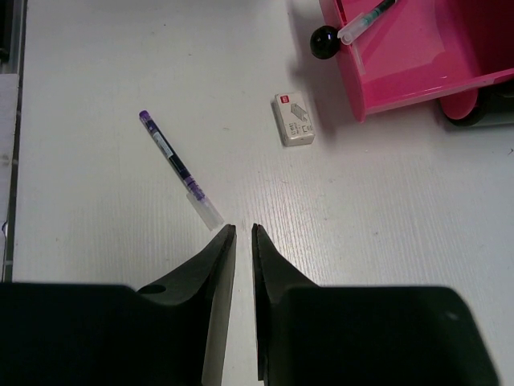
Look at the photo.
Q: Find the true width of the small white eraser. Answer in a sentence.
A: The physical width of the small white eraser comes out to 3.2 centimetres.
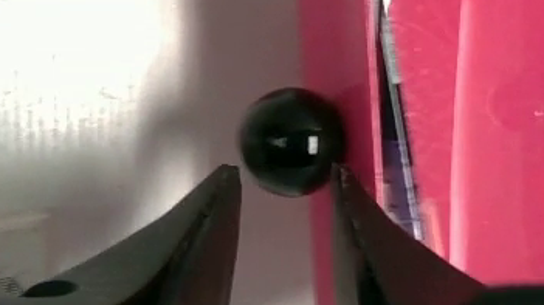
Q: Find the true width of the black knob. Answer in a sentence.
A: The physical width of the black knob comes out to 2.8 centimetres.
